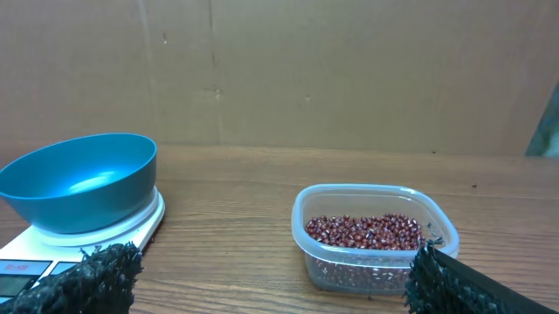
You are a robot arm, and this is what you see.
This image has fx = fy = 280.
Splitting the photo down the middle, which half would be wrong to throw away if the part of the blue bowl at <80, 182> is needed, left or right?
Left.
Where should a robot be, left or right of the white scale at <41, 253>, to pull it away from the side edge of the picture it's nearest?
Right.
